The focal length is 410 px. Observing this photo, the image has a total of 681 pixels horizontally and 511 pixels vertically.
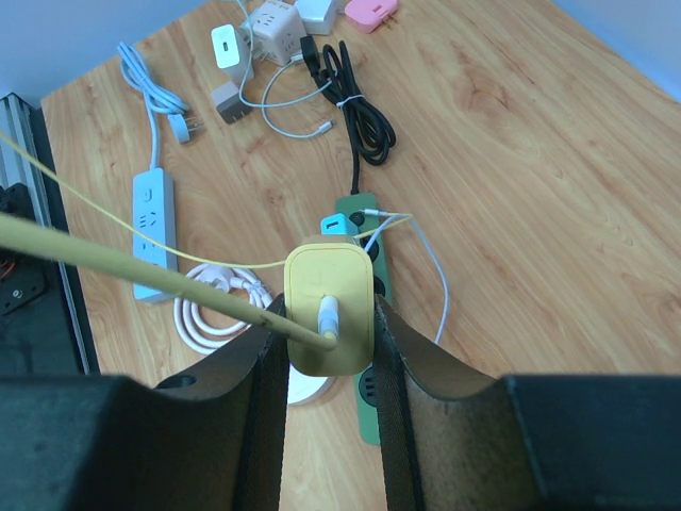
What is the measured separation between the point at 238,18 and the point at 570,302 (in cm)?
61.6

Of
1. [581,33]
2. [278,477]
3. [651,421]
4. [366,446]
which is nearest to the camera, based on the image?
[651,421]

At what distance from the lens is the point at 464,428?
47mm

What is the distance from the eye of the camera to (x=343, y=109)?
502mm

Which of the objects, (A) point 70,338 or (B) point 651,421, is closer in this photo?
(B) point 651,421

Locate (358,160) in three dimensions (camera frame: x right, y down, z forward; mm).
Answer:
(26, -110, 487)

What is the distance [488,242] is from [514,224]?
0.033 metres

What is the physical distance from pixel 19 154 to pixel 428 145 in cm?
63.0

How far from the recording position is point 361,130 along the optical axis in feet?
1.618

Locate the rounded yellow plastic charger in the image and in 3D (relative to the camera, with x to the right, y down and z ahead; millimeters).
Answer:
(346, 282), at (3, 9, 126)

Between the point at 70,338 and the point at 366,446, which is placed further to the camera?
the point at 70,338

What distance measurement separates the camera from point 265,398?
3.48 inches

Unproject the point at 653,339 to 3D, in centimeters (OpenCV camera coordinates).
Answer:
(28.1, 7.6, 36.0)

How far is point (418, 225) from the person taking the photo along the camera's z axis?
450 millimetres

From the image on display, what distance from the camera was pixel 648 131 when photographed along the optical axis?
429 millimetres

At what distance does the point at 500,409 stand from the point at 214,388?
1.92 inches

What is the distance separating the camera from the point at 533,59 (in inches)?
19.43

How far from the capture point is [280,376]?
0.361 feet
